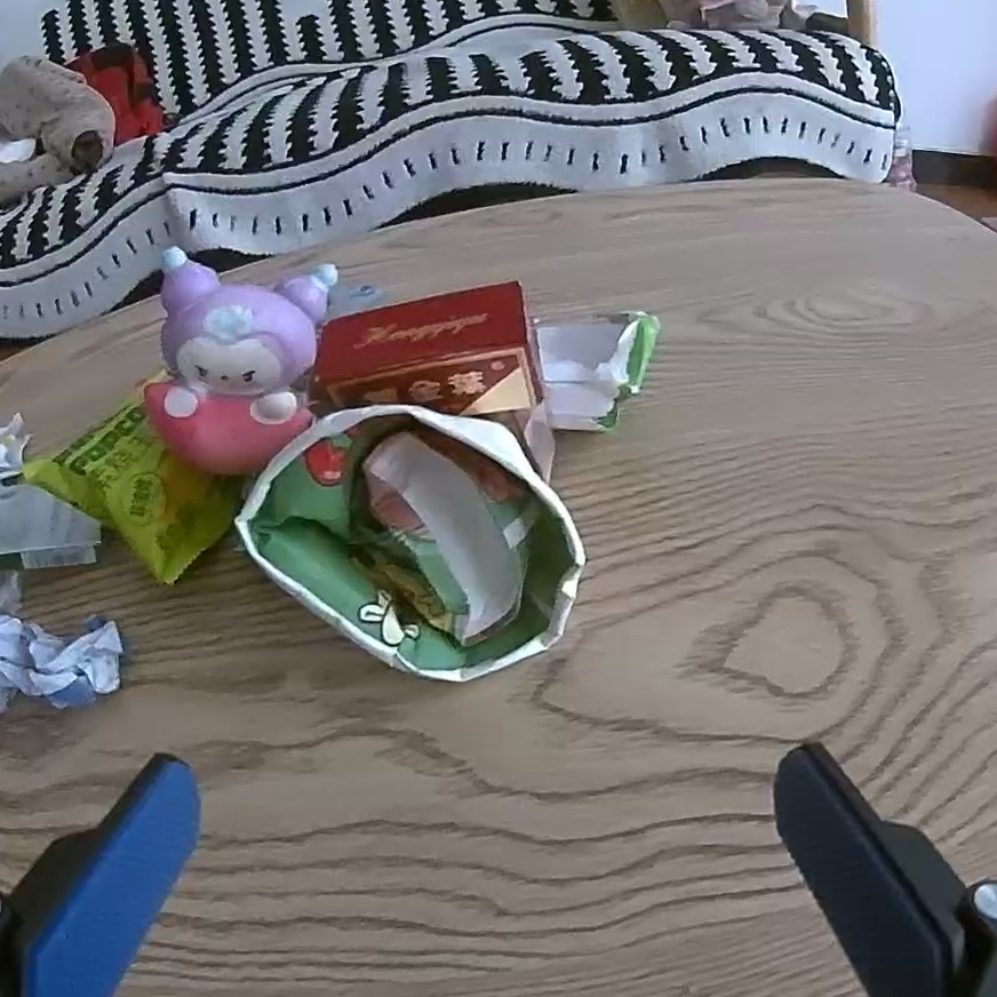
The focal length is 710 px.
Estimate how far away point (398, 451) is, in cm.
18.2
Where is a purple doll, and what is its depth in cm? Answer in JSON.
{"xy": [238, 361], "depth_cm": 21.6}
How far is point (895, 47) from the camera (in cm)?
120.8
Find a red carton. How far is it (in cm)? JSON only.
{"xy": [429, 351], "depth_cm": 17.1}
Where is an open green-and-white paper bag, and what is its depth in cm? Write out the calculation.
Pixel: (417, 545)
Opposite edges: (346, 636), (506, 428)
Span in the image = √((506 - 346)² + (636 - 428)²) = 262 px
Real span ≈ 7.0 cm
Depth = focal length · real span / span in the image = 710 · 7.0 / 262 = 19.0 cm
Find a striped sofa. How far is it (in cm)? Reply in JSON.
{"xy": [486, 100], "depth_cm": 76.0}
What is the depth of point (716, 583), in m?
0.21
